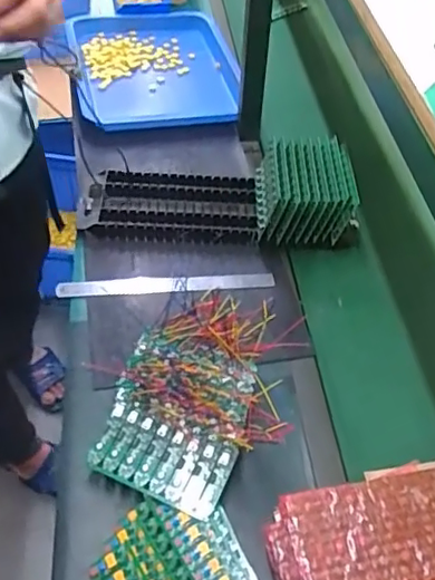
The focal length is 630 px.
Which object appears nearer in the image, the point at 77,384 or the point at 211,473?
the point at 211,473

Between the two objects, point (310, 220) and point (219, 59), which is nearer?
point (310, 220)

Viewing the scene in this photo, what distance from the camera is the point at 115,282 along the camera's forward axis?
95.0 cm

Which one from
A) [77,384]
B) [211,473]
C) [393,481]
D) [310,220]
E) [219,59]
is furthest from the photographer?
[219,59]

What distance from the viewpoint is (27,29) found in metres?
0.626

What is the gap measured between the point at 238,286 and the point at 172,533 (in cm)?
37.9

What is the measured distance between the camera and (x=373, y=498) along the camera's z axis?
618 mm

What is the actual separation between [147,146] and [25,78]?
28.7 cm

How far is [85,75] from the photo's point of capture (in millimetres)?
1286

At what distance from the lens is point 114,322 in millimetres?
928

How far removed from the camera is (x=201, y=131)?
1.201 m

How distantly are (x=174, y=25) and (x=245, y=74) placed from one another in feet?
1.191

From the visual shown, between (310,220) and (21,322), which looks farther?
(21,322)

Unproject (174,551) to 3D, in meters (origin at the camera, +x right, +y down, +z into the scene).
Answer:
(-0.045, 0.282, 0.699)

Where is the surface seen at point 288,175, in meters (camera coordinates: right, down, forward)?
(0.115, -0.186, 1.000)

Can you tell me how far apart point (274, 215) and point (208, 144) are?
29.1cm

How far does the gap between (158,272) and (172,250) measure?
0.171 ft

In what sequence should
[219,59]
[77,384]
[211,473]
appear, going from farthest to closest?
[219,59], [77,384], [211,473]

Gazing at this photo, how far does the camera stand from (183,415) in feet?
2.526

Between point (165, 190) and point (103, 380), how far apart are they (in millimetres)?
367

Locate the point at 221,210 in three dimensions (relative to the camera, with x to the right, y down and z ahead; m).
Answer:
(0.007, -0.134, 1.041)

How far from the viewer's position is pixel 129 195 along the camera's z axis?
3.431 feet

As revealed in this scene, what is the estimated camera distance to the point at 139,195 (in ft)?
3.435
